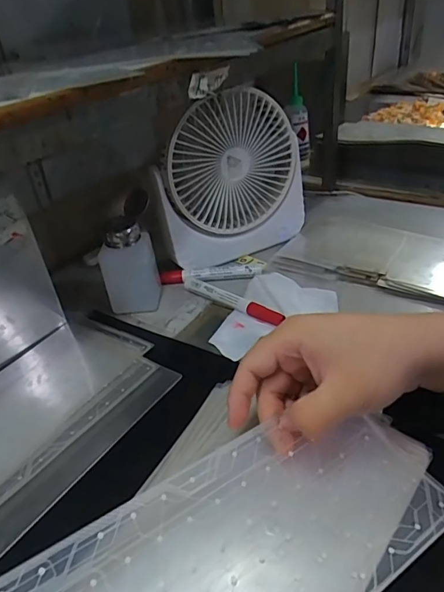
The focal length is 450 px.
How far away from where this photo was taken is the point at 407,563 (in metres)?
0.234

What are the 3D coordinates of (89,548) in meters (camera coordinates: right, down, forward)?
(-0.069, 0.131, 0.230)

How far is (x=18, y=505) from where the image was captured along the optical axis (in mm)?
325

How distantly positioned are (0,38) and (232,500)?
56.4cm

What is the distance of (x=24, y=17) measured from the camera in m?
0.543

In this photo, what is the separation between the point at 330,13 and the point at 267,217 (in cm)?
26.0

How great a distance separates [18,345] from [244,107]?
1.163 feet

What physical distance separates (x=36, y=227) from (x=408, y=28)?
5.157ft

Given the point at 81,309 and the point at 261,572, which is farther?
the point at 81,309

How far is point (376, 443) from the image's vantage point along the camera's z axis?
29.4 centimetres

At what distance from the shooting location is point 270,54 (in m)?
0.477

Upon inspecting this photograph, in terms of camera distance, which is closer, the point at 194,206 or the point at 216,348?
the point at 216,348

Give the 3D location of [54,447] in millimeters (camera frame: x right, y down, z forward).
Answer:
(-135, 122, 361)

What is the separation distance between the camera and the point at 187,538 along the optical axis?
0.246m

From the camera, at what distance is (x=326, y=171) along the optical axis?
0.829 metres

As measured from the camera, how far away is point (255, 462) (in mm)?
274

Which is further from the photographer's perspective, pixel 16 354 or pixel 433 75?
pixel 433 75

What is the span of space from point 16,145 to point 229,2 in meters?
0.678

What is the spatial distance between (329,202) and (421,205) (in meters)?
0.139

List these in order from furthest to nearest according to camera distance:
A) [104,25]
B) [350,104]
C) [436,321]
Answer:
[350,104] → [104,25] → [436,321]

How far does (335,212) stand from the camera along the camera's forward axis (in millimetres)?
676

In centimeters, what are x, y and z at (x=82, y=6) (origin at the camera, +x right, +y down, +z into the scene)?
(-17.6, -36.7, 58.5)

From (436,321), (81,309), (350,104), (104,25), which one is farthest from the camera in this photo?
(350,104)
